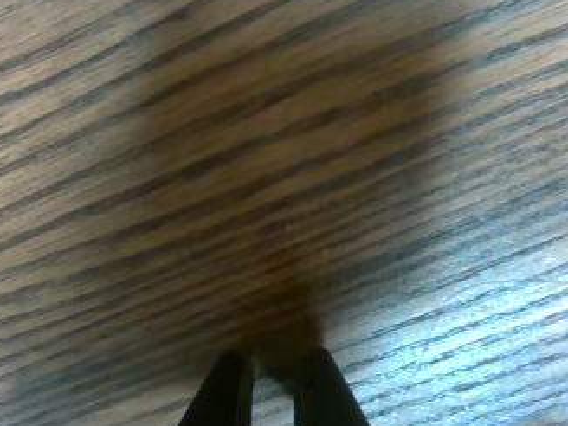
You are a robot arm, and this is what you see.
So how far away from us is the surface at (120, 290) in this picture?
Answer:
The photo places the surface at (120, 290) at a depth of 95 millimetres.
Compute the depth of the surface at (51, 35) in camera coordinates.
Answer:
By my estimate, the surface at (51, 35) is 80 millimetres from the camera.
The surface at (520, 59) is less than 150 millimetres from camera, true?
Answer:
Yes
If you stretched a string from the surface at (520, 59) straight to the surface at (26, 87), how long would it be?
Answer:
The estimated distance from the surface at (26, 87) to the surface at (520, 59) is 73 millimetres.
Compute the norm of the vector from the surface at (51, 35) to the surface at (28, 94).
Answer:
As the crow flies, the surface at (51, 35) to the surface at (28, 94) is 10 millimetres.
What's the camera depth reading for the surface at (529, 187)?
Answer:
Relative to the camera, the surface at (529, 187) sits at a depth of 86 millimetres.
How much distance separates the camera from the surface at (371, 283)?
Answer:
The camera is separated from the surface at (371, 283) by 93 millimetres.
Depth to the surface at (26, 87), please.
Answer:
The distance between the lens and the surface at (26, 87) is 83 millimetres.
